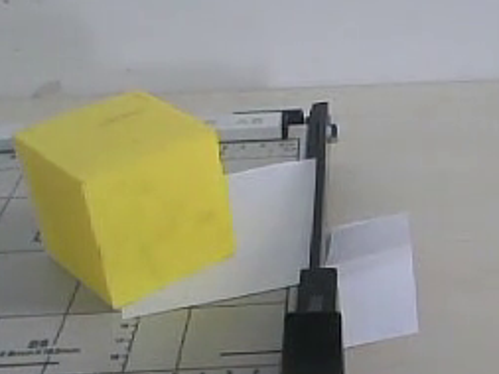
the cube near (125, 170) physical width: 8 cm
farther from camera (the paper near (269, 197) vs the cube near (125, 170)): the paper
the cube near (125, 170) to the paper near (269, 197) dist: 11 cm
